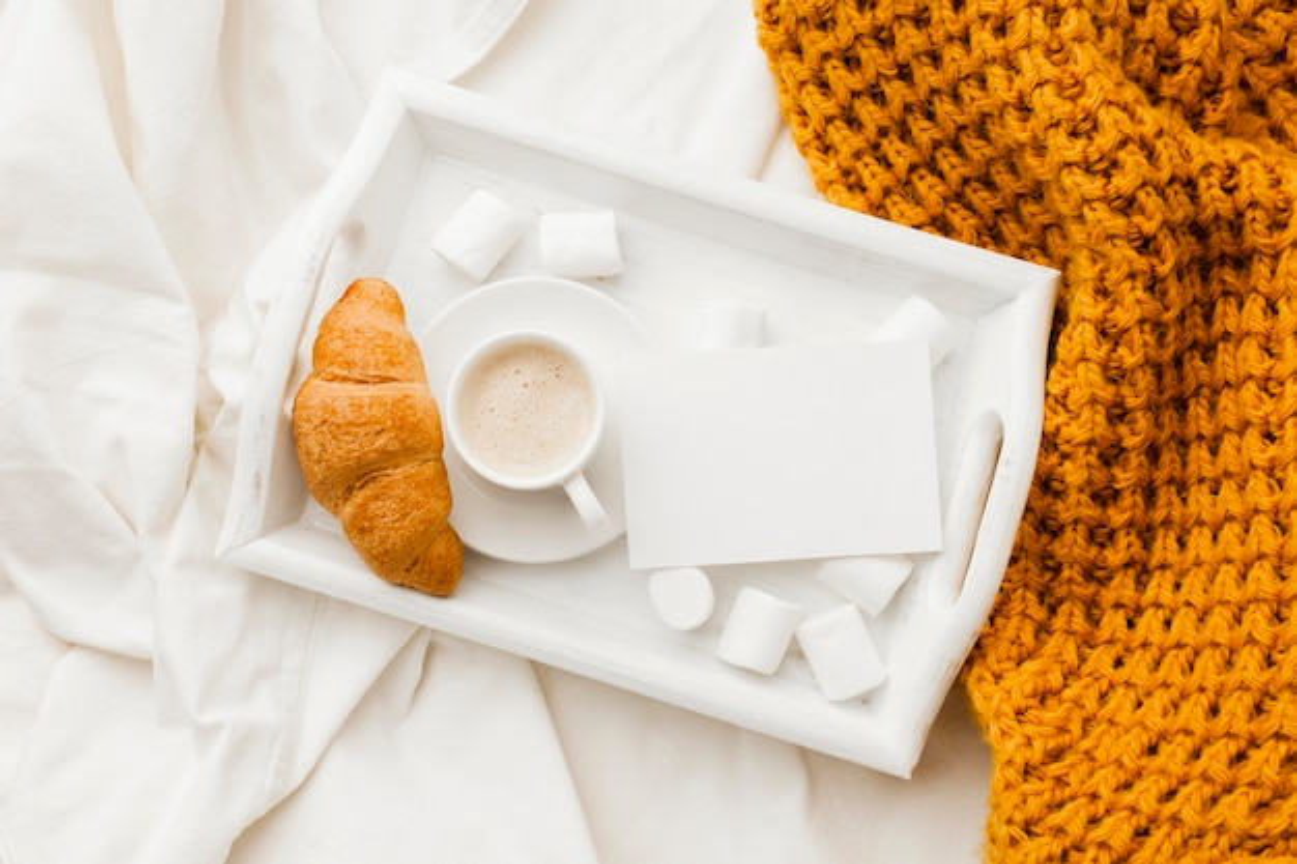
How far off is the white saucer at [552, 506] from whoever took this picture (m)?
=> 0.794 meters
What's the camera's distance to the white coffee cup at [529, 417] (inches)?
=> 30.7 inches
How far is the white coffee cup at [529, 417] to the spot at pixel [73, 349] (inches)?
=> 8.6 inches
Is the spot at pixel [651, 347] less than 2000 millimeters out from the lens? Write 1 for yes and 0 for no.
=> 1
